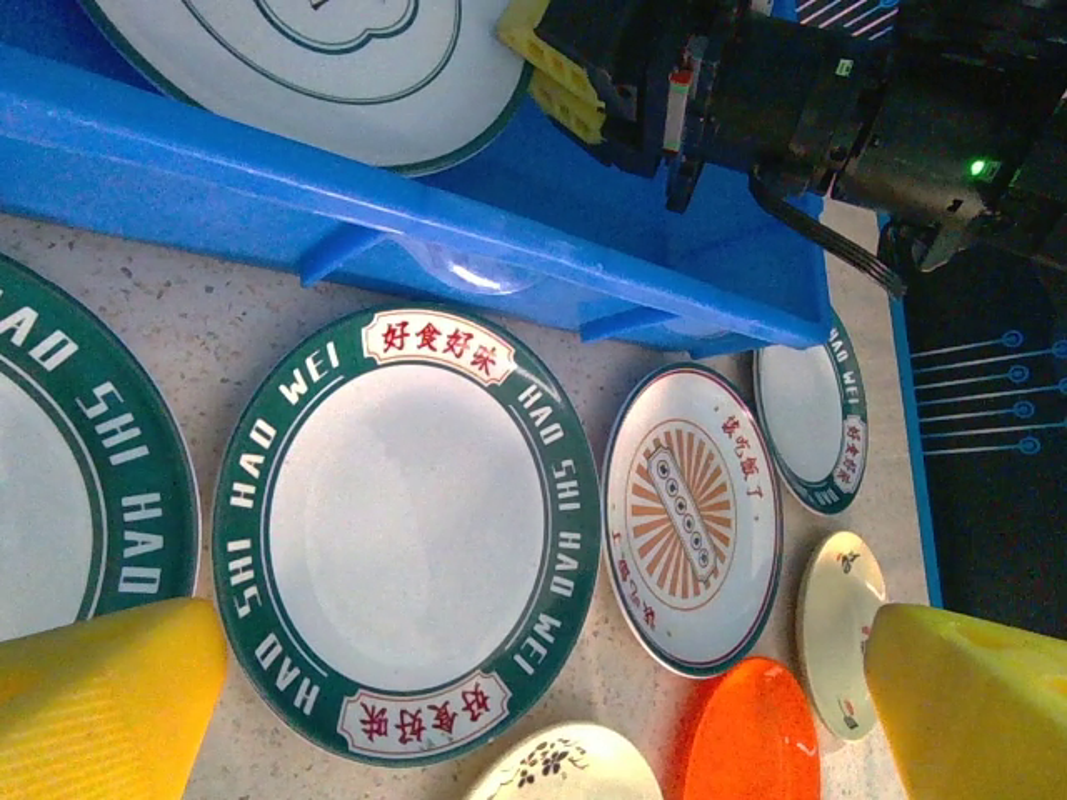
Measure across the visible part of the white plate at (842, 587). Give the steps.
True span ≈ 14.6 cm
Edges: (831, 731), (847, 532)
Apparent span = √((847 − 831)² + (731 − 532)²) = 200 px
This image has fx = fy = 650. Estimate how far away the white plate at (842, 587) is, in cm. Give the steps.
Depth = focal length × true span / apparent span = 650 × 14.6 / 200 = 47.5 cm
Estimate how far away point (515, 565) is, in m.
0.297
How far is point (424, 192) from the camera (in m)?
0.178
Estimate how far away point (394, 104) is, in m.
0.260
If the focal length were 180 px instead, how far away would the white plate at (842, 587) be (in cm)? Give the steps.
Depth = focal length × true span / apparent span = 180 × 14.6 / 200 = 13.1 cm
